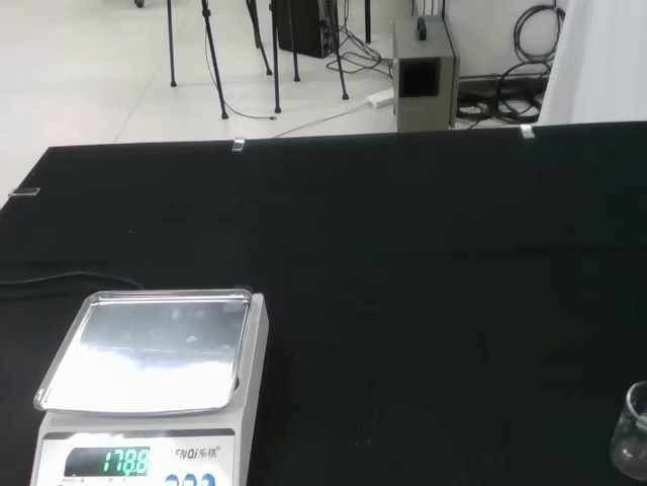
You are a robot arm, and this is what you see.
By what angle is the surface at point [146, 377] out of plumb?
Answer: Approx. 89 deg
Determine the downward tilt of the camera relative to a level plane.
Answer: Approx. 38 deg
